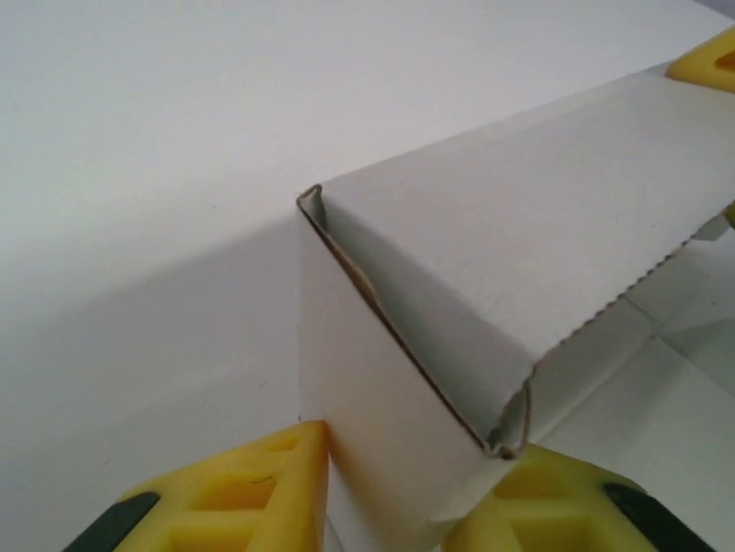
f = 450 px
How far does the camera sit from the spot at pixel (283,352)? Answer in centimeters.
15.5 centimeters or so.
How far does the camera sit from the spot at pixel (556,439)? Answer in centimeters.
15.3 centimeters or so.
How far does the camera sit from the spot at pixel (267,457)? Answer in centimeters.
7.4 centimeters or so.
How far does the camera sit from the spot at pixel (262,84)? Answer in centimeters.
24.8 centimeters or so.
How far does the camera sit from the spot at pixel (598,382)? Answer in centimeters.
17.1 centimeters or so.
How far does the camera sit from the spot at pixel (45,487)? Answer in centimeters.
11.8 centimeters or so.
